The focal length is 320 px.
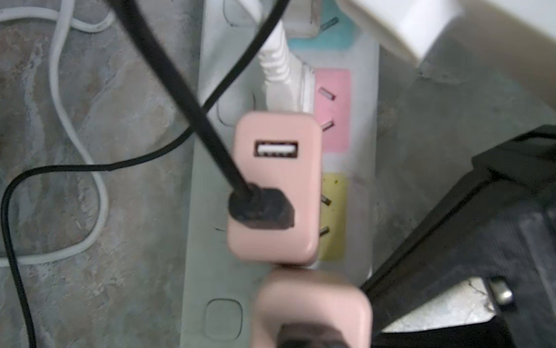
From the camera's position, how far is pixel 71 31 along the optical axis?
0.641 feet

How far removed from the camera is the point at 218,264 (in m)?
0.134

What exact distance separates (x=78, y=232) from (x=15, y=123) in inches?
2.62

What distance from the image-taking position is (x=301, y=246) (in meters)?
0.085

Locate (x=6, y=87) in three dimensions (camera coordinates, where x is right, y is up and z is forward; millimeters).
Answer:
(-146, 42, 193)

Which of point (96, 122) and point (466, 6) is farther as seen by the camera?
point (96, 122)

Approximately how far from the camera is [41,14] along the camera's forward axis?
0.632 feet

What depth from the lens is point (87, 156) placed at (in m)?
0.172

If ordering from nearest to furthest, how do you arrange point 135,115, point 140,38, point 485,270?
point 140,38 < point 485,270 < point 135,115

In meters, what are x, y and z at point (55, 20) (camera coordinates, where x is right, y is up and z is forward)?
(-0.118, 0.075, 0.194)

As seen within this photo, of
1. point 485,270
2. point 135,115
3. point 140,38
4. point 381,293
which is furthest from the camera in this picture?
point 135,115

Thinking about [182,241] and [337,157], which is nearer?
[337,157]

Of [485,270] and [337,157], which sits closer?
[485,270]

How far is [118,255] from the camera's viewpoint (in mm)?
169

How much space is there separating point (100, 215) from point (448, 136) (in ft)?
0.587

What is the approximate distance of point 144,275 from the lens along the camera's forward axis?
0.165m

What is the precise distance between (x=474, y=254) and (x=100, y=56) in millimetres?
198

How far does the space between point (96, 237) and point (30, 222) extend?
39 millimetres

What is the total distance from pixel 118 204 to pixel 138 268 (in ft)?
0.110

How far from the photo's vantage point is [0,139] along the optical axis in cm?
18.8

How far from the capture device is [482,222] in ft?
0.242

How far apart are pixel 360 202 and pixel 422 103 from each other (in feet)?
0.224

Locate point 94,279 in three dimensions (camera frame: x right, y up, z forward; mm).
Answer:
(-94, -52, 168)
